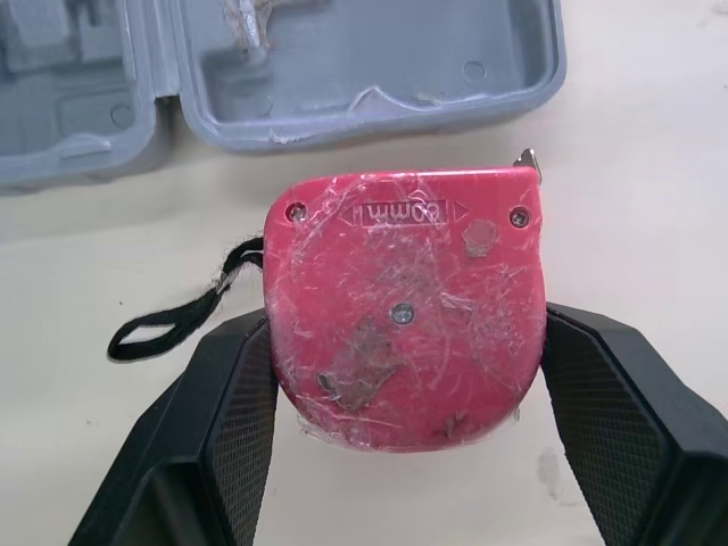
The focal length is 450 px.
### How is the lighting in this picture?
Bright and fairly even

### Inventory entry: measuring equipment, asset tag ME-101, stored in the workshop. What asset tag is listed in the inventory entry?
The asset tag listed is ME-101.

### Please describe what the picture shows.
A scuffed red tape measure with a black wrist strap sits between two black gripper fingers above a white surface, with an open grey-blue plastic case behind it.

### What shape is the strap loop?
It is a long, narrow loop.

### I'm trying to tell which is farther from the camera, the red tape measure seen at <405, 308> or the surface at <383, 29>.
The surface at <383, 29>.

